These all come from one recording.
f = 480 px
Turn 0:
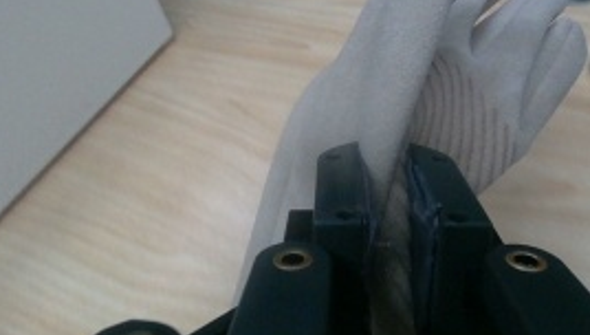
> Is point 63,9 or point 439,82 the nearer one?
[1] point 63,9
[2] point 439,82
2
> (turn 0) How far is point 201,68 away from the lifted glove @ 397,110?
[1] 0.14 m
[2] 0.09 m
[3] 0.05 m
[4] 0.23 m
4
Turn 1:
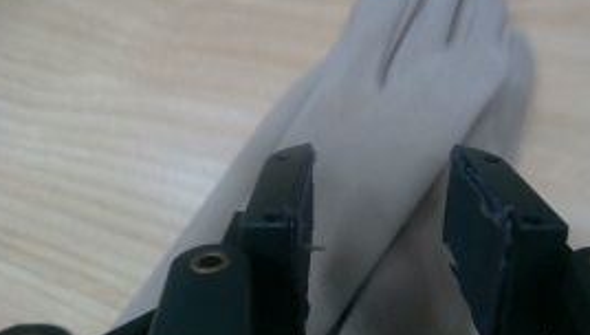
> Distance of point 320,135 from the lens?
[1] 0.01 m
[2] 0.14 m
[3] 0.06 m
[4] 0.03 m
2
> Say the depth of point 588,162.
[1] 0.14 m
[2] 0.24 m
1
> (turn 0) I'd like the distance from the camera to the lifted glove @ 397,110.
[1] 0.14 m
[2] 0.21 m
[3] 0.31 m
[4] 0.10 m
4
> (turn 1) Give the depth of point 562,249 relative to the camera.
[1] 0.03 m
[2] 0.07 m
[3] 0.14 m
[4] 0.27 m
2
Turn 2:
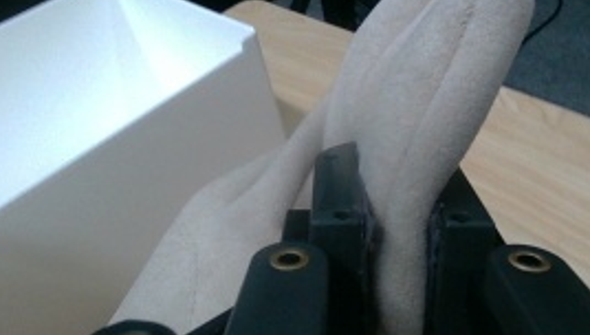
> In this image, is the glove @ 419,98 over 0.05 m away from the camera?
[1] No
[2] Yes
2
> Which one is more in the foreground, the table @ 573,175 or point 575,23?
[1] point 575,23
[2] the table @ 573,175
2
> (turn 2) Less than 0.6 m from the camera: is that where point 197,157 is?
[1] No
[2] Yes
2
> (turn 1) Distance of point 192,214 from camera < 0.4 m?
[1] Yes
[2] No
1
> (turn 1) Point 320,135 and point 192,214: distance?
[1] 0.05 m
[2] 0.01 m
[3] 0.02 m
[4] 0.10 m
1
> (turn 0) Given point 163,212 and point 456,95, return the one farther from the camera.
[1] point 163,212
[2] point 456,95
1
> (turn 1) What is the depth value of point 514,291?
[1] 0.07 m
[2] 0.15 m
1
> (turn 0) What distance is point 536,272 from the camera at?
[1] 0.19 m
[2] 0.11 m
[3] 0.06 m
3
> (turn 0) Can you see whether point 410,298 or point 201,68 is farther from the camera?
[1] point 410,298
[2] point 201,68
2
